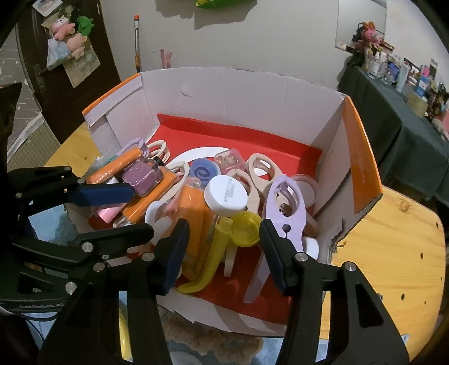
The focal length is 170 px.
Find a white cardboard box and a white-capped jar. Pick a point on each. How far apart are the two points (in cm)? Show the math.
White cardboard box: pixel (241, 95), depth ~ 19.1 cm
White-capped jar: pixel (226, 195), depth ~ 14.6 cm
Gap in the image plane ~ 11.5 cm
Depth gap = 19.1 - 14.6 = 4.5 cm
Total distance = sqrt(gap in the image plane**2 + depth gap**2) = sqrt(11.5**2 + 4.5**2) = 12.3 cm
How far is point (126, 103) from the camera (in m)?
0.205
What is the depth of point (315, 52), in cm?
66.9
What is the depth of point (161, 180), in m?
0.167
